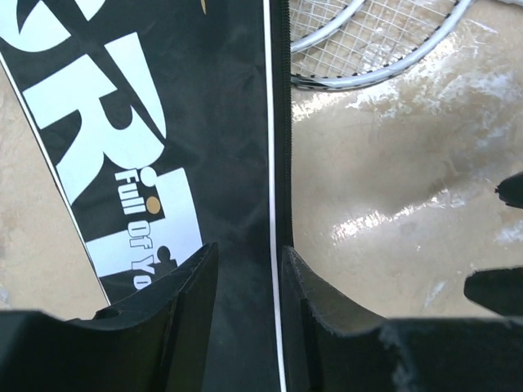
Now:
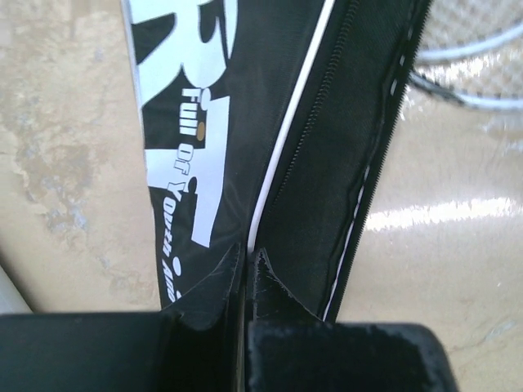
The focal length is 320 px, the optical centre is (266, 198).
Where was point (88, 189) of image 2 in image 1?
[3, 260]
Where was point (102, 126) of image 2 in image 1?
[3, 194]
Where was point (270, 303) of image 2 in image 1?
on the gripper
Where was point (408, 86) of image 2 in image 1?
hidden
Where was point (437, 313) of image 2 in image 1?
[372, 293]
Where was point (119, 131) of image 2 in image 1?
[21, 194]
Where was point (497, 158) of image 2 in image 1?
[375, 130]
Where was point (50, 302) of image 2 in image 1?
out of view
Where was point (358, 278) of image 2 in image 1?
hidden
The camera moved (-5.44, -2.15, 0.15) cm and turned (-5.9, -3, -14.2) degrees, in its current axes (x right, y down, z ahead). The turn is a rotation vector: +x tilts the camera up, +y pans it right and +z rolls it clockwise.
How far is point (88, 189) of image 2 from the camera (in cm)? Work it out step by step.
Same point in image 1: (3, 260)
Lens distortion: small
Without the rotation = (3, 260) rotated by (5.9, 3, 14.2) degrees = (28, 164)
Shift in x = 28 - 88 = -60 px
Pixels from centre = 28 - 266 = -238 px
Depth = (focal length * move right - pixels from centre * move ahead) / shift = (320 * (-5.44) - (-238) * 0.15) / (-60) = (-1740.8 - (-35.7)) / (-60) = -1705.1 / (-60) = 28.4 cm
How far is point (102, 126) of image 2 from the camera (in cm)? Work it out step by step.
Same point in image 1: (3, 194)
Lens distortion: small
Without the rotation = (3, 194) rotated by (5.9, 3, 14.2) degrees = (38, 101)
Shift in x = 38 - 102 = -64 px
Pixels from centre = 38 - 266 = -228 px
Depth = (focal length * move right - pixels from centre * move ahead) / shift = (320 * (-5.44) - (-228) * 0.15) / (-64) = (-1740.8 - (-34.2)) / (-64) = -1706.6 / (-64) = 26.7 cm
